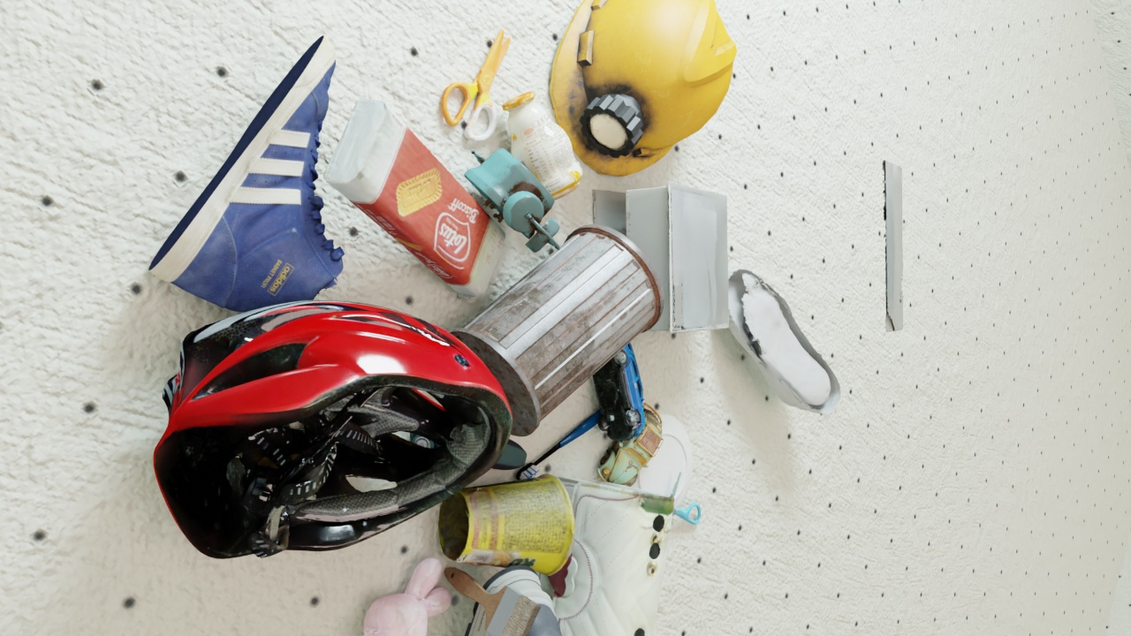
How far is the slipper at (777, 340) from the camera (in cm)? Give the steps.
Edge pixels: (731, 273), (825, 413)
Physical size across the line of sight ≈ 22.8 cm
Apparent size = √((825 − 731)² + (413 − 273)²) = 169 px
Focal length ≈ 810 px
Distance = focal length × physical size ÷ apparent size = 810 × 22.8 ÷ 169 = 109.3 cm
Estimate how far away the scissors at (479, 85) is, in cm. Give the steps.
Edge pixels: (501, 29), (484, 141)
Physical size across the line of sight ≈ 11.4 cm
Apparent size = √((501 − 484)² + (141 − 29)²) = 113 px
Distance = focal length × physical size ÷ apparent size = 810 × 11.4 ÷ 113 = 81.7 cm
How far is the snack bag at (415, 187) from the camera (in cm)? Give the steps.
Edge pixels: (343, 132), (497, 264)
Physical size across the line of sight ≈ 17.8 cm
Apparent size = √((497 − 343)² + (264 − 132)²) = 203 px
Distance = focal length × physical size ÷ apparent size = 810 × 17.8 ÷ 203 = 71.0 cm
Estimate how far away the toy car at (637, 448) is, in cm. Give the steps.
Edge pixels: (658, 411), (606, 482)
Physical size across the line of sight ≈ 10.1 cm
Apparent size = √((658 − 606)² + (482 − 411)²) = 88 px
Distance = focal length × physical size ÷ apparent size = 810 × 10.1 ÷ 88 = 93.0 cm
